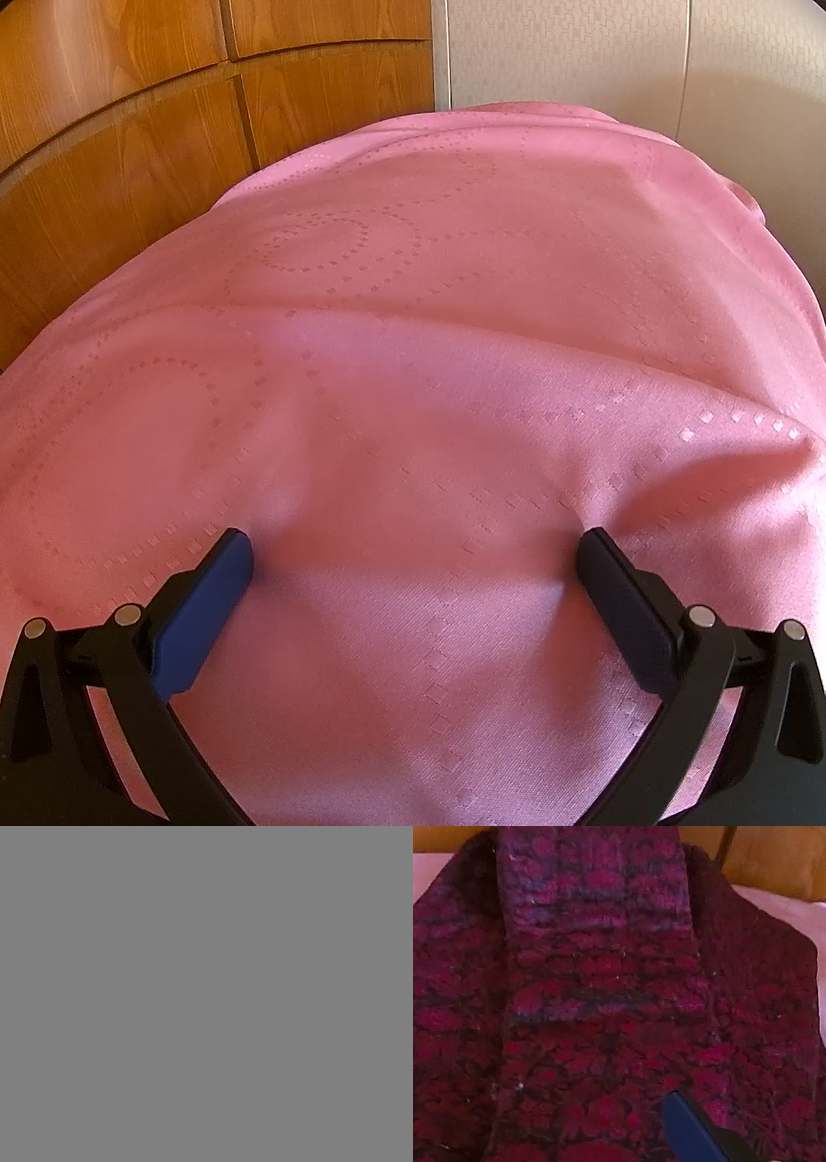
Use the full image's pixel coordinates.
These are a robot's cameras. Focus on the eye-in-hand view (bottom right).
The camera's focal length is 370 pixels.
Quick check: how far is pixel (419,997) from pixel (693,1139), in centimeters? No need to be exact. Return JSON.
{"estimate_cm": 18}
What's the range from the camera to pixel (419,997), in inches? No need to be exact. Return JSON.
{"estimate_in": 8}
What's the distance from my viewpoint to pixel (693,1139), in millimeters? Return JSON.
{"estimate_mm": 98}
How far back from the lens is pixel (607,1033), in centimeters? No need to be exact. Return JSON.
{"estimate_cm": 19}
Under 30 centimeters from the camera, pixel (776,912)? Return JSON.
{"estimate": false}
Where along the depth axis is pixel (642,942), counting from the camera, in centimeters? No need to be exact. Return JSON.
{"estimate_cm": 25}
